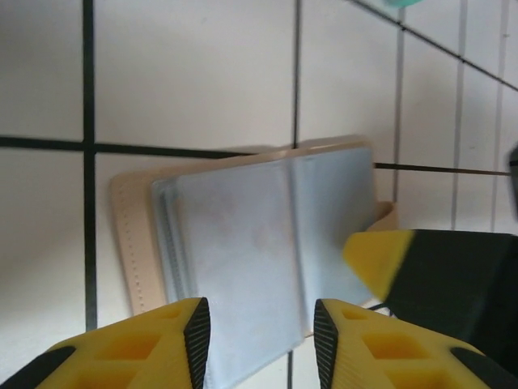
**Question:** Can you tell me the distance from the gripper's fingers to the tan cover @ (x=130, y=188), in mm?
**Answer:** 70 mm

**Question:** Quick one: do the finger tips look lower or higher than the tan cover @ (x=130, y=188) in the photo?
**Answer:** lower

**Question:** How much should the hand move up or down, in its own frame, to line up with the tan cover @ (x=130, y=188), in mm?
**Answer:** 20 mm up

